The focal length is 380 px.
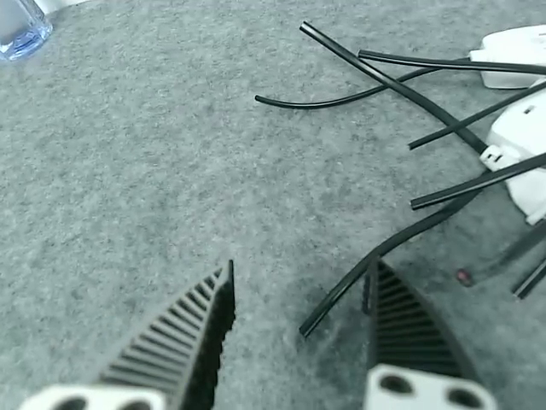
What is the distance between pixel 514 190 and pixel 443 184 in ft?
0.10

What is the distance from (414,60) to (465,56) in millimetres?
36

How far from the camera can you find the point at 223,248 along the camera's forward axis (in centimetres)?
20.9

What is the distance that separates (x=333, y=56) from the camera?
0.882ft

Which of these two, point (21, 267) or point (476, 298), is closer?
point (476, 298)

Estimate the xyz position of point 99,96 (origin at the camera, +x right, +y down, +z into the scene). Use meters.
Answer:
(-0.136, -0.086, 0.305)

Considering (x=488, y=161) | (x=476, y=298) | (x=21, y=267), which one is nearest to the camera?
(x=476, y=298)

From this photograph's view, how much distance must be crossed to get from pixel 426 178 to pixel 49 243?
224 millimetres

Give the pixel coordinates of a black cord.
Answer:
[358, 273]

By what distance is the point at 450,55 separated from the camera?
0.25 metres

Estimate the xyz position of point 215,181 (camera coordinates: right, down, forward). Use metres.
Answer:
(-0.034, -0.015, 0.234)

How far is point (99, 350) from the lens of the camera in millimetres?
196

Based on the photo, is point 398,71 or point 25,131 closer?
point 398,71

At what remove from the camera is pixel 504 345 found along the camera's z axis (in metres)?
0.16

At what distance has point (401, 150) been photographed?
216mm

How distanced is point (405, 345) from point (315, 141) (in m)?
0.16

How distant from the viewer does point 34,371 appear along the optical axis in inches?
7.76

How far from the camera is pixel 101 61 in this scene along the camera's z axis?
1.081 feet
